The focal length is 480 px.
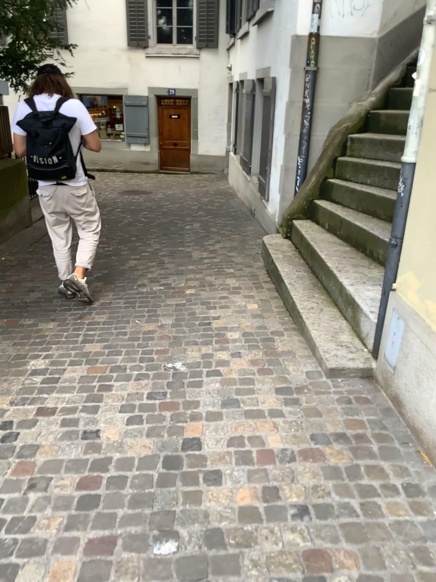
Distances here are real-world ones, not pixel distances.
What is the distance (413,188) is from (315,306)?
4.22ft

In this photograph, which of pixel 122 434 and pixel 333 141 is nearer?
pixel 122 434

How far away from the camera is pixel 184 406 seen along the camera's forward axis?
2449 millimetres

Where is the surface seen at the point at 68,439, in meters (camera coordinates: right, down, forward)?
(-0.69, 0.71, 2.21)

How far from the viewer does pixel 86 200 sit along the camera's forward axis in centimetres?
372

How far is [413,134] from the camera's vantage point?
2.25 metres

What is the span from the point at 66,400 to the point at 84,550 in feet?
3.30

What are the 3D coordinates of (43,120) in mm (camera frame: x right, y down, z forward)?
(-1198, -1129, 3314)

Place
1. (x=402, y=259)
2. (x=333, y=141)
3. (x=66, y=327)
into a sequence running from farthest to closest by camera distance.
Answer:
(x=333, y=141), (x=66, y=327), (x=402, y=259)

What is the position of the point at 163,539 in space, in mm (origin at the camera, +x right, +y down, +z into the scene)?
(-186, 880, 1667)

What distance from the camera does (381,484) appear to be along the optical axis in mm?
1889

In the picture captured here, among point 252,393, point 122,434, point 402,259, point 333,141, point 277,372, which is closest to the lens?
point 122,434

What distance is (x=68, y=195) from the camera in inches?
143

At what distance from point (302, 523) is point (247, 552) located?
0.77 feet

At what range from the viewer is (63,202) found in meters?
3.65

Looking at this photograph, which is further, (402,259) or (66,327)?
(66,327)

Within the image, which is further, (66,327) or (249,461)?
(66,327)

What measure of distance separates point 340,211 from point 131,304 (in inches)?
81.7

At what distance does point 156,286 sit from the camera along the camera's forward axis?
4.20m

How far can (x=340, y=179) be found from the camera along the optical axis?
4680mm

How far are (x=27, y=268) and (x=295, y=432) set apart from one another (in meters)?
3.56

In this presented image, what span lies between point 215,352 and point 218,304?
0.81 m

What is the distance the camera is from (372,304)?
115 inches
